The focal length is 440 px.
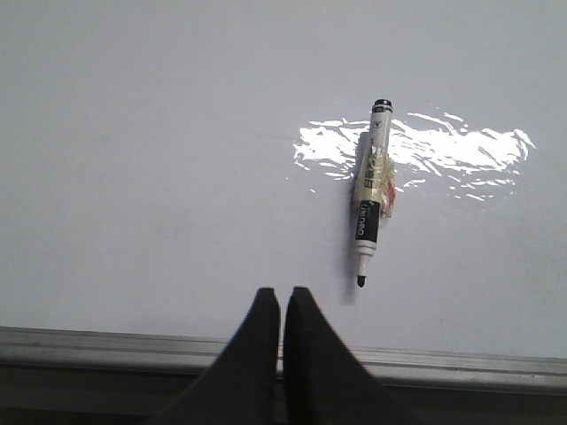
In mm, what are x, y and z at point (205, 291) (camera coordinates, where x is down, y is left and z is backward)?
(64, 52, -291)

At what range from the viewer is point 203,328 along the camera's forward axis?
0.282m

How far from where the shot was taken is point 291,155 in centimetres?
33.2

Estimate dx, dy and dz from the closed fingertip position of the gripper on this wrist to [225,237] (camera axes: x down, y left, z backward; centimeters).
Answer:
(-0.3, 4.1, -18.9)

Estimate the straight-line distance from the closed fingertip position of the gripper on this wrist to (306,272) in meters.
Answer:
0.186

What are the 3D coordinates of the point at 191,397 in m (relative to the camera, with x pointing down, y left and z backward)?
(0.031, 0.014, -0.066)

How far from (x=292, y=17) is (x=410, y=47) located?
104 mm

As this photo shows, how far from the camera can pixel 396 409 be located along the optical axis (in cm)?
6.5

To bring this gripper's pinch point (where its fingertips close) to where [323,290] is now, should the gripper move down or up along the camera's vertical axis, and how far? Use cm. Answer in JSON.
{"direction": "down", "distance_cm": 3.2}

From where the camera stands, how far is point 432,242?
31.4 centimetres

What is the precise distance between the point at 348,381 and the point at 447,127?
314 mm

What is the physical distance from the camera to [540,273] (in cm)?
31.3

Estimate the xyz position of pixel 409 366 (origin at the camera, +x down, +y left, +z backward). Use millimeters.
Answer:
(110, -80, -281)

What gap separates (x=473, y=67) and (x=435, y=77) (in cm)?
3.6

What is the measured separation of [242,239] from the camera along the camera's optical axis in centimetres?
30.5

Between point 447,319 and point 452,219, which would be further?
point 452,219

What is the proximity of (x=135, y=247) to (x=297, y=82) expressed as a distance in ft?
0.588

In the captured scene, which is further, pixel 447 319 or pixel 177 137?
pixel 177 137

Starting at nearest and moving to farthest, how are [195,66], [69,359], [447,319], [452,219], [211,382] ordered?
[211,382] → [69,359] → [447,319] → [452,219] → [195,66]

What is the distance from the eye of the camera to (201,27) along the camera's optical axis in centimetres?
37.0

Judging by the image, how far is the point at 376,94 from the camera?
357mm

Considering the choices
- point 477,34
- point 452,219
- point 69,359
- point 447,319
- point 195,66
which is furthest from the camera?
point 477,34

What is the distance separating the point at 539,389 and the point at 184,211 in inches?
10.27

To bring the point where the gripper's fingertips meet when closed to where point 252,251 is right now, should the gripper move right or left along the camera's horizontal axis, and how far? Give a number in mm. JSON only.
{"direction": "left", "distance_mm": 21}

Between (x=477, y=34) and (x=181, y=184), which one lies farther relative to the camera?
(x=477, y=34)

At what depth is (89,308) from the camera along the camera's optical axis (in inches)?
11.09

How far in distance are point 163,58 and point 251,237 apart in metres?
0.166
